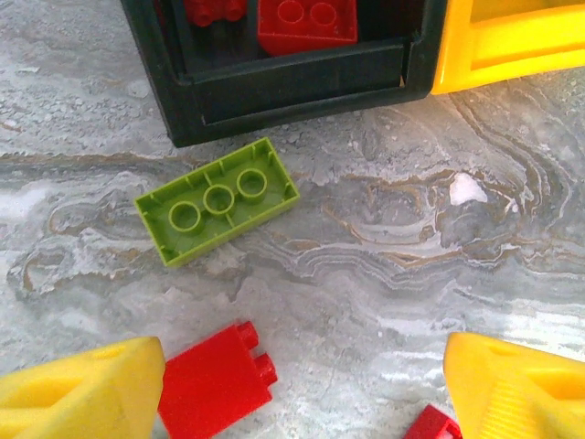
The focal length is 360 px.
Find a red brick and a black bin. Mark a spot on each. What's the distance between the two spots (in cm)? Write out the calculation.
Red brick: at (209, 379), depth ~ 13.2 cm
Black bin: at (293, 79), depth ~ 15.0 cm
Offset across the image ~ 12.2 cm
Depth offset = 15.0 - 13.2 = 1.8 cm
Distance = sqrt(offset across the image**2 + depth offset**2) = sqrt(12.2**2 + 1.8**2) = 12.3 cm
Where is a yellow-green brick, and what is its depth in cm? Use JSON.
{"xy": [217, 200], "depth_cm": 16.0}
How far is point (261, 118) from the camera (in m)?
0.154
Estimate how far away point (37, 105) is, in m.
0.175
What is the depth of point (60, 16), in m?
0.184
